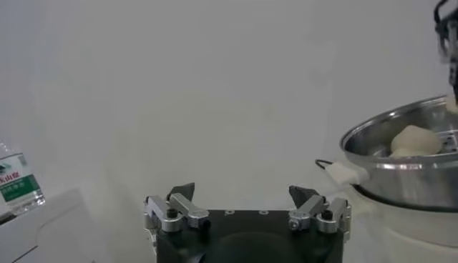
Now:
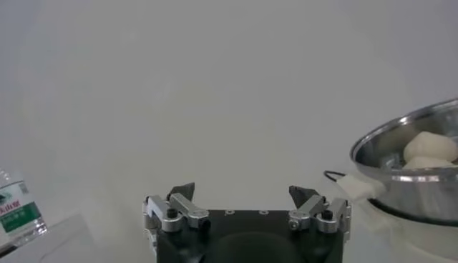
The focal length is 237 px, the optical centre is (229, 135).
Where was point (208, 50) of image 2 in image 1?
[209, 34]
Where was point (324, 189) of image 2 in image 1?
[314, 177]
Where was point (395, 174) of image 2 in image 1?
[379, 162]
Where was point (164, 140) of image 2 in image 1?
[161, 121]
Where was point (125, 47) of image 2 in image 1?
[126, 26]
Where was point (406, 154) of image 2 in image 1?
[393, 145]
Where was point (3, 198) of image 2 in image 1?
[3, 168]
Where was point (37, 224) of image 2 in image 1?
[36, 196]
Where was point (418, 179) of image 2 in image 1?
[400, 166]
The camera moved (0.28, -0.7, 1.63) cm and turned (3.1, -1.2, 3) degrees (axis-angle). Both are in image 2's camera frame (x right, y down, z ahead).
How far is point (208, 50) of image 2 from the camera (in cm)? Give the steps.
In image 1: (209, 34)
Lens distortion: small
Without the rotation = (209, 34) rotated by (-3.1, 1.2, -3) degrees = (210, 50)
Disparity in x = 210 - 208 = 2 px, too small to triangulate
Depth by eye ≈ 67.1 cm
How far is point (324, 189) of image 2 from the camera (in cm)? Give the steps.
In image 1: (314, 177)
Lens distortion: small
Without the rotation = (314, 177) rotated by (-3.1, 1.2, -3) degrees = (323, 186)
Disparity in y = 186 - 189 = -3 px, too small to triangulate
Depth by eye ≈ 67.1 cm
